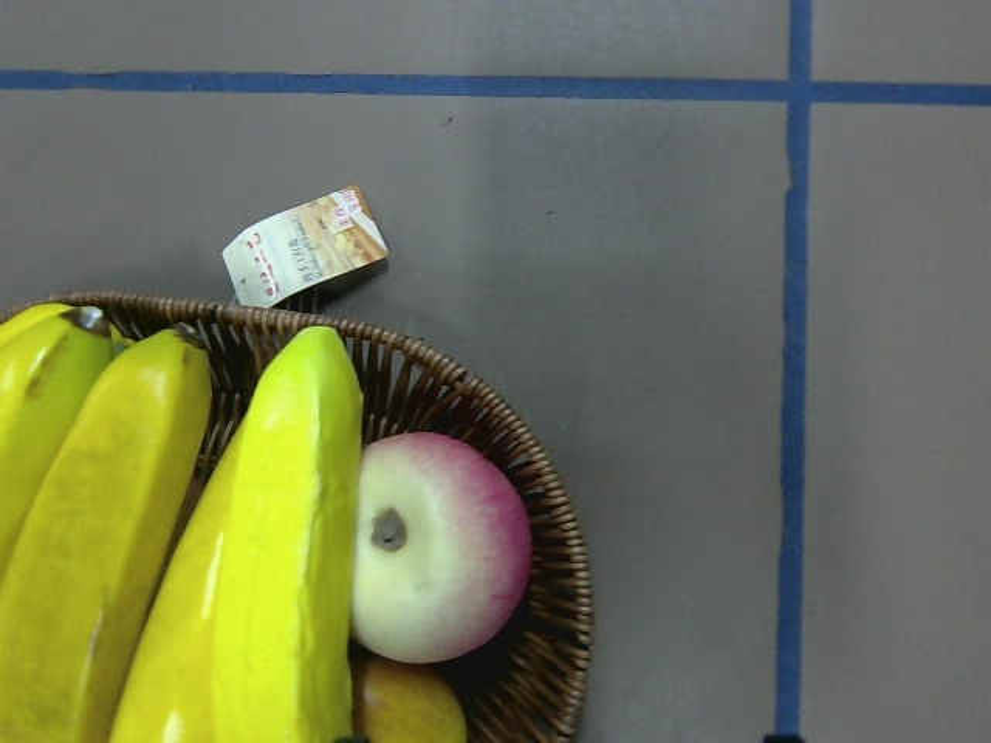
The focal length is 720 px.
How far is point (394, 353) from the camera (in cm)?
28.8
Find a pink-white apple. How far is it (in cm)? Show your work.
Pixel: (442, 551)
Edges: (435, 661), (451, 441)
Size in the image = sqrt((451 - 435)**2 + (661 - 441)**2) = 221 px
Physical size ~ 7.6 cm
Depth = focal length * physical size / size in the image = 720 * 7.6 / 221 = 24.8 cm
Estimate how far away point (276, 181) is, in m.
0.339
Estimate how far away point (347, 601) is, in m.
0.230
